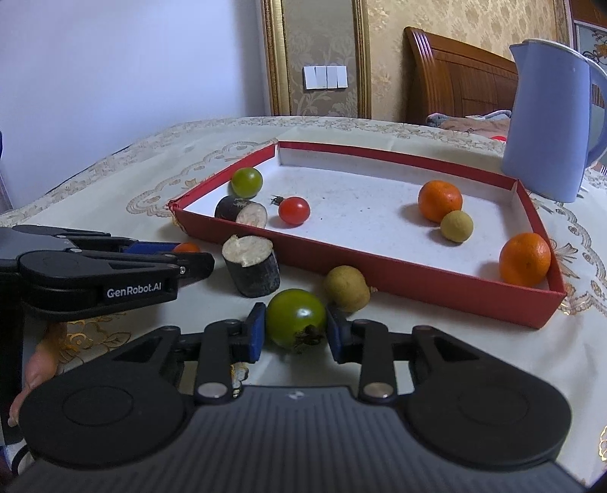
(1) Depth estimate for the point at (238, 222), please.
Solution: I'd estimate 0.223 m.
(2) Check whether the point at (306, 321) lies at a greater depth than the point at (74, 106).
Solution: no
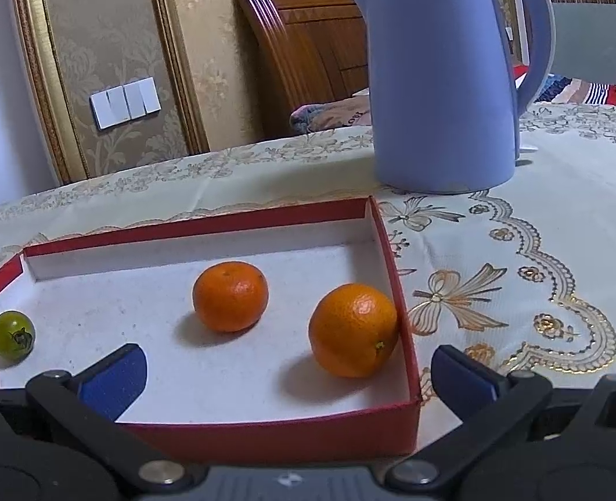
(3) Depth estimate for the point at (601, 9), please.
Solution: I'd estimate 2.277 m.
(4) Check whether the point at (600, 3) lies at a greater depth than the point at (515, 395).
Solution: yes
